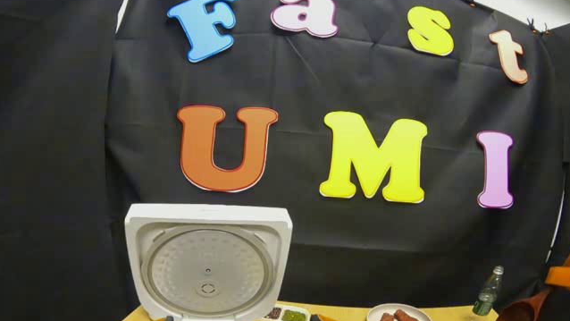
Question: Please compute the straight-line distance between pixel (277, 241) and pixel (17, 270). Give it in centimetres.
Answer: 75.8

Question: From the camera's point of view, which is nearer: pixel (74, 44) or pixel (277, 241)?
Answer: pixel (277, 241)

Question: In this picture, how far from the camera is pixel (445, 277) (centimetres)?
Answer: 79.9

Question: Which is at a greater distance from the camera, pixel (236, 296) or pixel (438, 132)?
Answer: pixel (438, 132)

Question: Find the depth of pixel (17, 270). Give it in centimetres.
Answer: 46.6

